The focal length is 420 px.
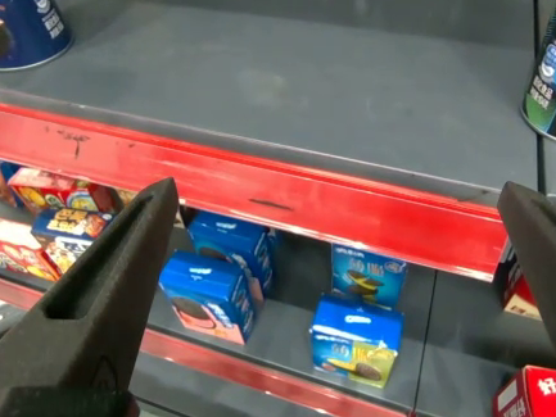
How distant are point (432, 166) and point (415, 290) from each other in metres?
0.44

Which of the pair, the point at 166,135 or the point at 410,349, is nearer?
the point at 166,135

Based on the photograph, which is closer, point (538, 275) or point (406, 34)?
point (538, 275)

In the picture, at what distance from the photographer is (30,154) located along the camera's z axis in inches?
11.92

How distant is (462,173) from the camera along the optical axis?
0.21m

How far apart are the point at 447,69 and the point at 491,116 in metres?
0.05

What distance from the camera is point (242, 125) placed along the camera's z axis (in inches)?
9.90

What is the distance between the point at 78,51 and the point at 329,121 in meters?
0.21

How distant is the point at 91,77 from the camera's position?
0.30 m

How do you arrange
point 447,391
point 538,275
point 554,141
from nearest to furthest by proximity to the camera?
1. point 538,275
2. point 554,141
3. point 447,391

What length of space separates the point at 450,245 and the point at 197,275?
1.192 ft

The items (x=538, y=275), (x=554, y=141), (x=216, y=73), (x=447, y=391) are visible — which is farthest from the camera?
(x=447, y=391)

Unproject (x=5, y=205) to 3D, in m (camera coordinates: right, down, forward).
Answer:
(-0.488, -0.005, 0.792)

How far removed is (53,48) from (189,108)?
131 millimetres

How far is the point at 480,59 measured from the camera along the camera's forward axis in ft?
0.88

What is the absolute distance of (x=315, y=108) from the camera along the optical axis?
0.833ft

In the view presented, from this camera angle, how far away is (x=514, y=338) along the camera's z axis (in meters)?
0.55

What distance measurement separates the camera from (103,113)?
0.27 metres

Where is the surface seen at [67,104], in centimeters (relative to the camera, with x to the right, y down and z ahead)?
(-13.6, -6.8, 28.2)

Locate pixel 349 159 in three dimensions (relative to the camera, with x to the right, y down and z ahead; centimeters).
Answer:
(3.9, -2.6, 22.3)

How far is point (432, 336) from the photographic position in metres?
0.57

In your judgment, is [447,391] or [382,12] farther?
[447,391]

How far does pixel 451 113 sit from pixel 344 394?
42.7 cm
